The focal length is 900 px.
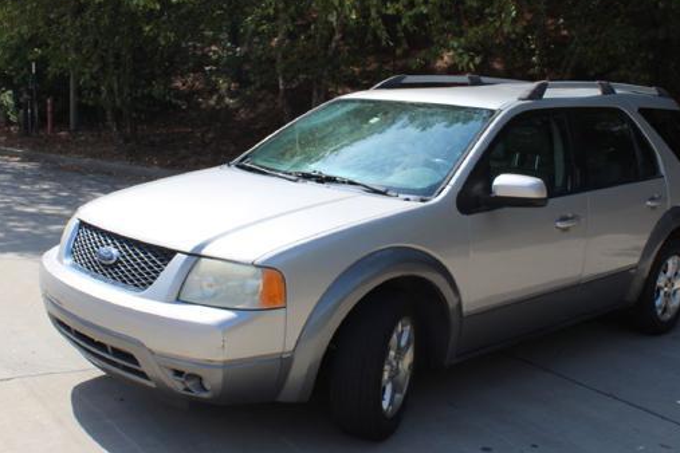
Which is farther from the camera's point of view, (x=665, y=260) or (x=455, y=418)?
(x=665, y=260)

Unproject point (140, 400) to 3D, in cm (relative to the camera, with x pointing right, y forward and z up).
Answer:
(-103, 470, -89)

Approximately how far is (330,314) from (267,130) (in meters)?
13.7

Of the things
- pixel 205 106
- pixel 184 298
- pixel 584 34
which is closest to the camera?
pixel 184 298

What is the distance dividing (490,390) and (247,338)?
1910 millimetres

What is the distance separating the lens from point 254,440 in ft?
14.2

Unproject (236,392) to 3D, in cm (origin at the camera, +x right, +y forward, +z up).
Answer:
(-44, 390, -71)

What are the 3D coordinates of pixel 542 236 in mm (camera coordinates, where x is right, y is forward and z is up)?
(1150, 5099, -57)

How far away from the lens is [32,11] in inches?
624

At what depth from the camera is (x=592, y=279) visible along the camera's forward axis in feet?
18.3

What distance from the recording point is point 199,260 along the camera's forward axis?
3.94m

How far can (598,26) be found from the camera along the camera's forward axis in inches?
519

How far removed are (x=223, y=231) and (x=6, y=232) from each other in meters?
5.60

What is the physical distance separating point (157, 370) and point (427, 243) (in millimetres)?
1424

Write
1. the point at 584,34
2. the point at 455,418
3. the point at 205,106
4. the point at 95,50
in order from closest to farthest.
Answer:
the point at 455,418 → the point at 584,34 → the point at 95,50 → the point at 205,106

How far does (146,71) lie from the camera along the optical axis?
17.4 metres

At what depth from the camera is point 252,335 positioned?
383cm

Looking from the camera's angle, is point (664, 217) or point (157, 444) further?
point (664, 217)

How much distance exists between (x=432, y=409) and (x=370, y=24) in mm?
7674

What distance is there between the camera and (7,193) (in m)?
11.8

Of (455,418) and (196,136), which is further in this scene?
(196,136)

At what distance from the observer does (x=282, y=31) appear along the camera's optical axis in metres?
13.2

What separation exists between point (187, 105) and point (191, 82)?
52cm
